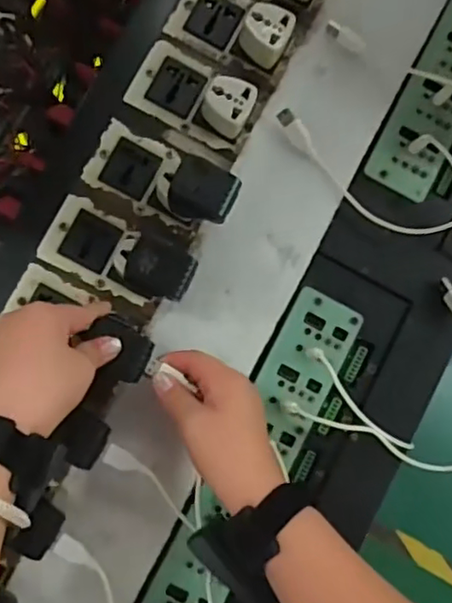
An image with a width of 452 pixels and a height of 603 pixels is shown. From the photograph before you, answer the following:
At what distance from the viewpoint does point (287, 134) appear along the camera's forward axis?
0.515 metres

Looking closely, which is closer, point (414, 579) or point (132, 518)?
point (132, 518)

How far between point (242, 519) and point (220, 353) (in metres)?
0.143

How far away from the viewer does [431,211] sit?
54.4cm

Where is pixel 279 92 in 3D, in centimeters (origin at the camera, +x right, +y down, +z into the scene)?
(4.5, -17.6, 52.5)

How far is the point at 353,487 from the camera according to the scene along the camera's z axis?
19.86 inches

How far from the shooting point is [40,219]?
1.643 feet

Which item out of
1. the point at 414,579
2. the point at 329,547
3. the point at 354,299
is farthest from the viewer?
the point at 414,579

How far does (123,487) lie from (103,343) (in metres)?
0.130

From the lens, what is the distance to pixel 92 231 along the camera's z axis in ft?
1.641

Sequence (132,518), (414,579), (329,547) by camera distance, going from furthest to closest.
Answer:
(414,579) → (132,518) → (329,547)

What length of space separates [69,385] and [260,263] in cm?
20.2

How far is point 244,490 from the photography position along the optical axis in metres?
0.392

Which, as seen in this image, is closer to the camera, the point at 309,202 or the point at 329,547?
the point at 329,547

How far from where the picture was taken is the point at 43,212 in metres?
0.502

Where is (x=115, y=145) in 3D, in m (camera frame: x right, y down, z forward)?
(-0.093, -0.130, 0.512)

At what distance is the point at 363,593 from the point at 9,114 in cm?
49.4

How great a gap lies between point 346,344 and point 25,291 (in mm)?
272

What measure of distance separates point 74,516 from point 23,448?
159mm

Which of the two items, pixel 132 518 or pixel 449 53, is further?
pixel 449 53

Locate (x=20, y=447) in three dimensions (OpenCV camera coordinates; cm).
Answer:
(-11.5, 8.1, 33.1)

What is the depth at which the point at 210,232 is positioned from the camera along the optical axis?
50.4cm

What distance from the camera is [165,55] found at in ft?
1.724
